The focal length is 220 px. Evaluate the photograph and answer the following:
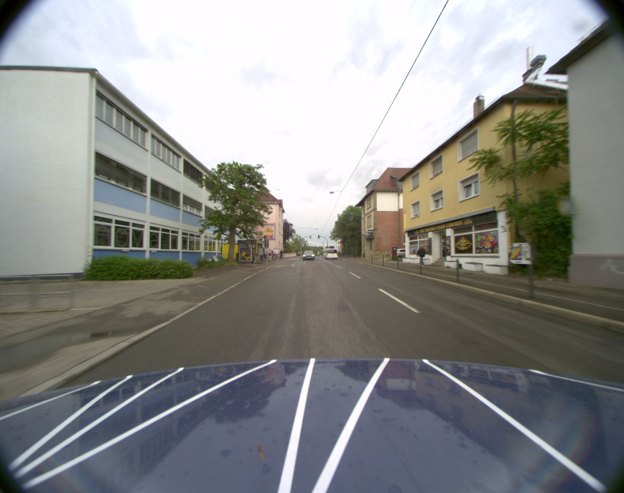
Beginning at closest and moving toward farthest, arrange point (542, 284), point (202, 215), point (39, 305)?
point (39, 305), point (542, 284), point (202, 215)

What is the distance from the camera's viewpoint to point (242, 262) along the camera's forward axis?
2339 cm

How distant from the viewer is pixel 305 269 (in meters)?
17.4

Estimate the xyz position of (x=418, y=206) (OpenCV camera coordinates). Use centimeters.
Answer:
(1027, -416, 2132)

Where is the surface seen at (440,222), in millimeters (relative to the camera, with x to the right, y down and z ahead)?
(9892, -2053, 17065)

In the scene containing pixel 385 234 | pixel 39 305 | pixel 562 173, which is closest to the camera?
pixel 39 305

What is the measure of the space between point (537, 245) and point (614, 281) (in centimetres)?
328

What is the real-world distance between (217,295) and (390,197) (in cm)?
3218

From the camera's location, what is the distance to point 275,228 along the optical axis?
41.2m

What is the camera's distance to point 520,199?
11367mm

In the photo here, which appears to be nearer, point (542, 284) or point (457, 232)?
point (542, 284)

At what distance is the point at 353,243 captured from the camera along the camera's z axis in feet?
169

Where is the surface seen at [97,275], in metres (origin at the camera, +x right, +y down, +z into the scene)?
(-10.77, 1.30, 10.96)

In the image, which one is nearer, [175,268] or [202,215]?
[175,268]

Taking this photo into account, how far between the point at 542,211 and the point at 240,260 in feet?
74.5

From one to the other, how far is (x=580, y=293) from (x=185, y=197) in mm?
25556

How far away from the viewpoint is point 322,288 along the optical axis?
8891 millimetres

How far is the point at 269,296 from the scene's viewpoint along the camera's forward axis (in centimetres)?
785

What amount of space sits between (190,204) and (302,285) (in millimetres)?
17065

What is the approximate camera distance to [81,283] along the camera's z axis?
1051 centimetres

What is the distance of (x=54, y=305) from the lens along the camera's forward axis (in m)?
6.78

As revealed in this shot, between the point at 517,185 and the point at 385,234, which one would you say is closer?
the point at 517,185

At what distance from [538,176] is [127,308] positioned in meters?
18.8
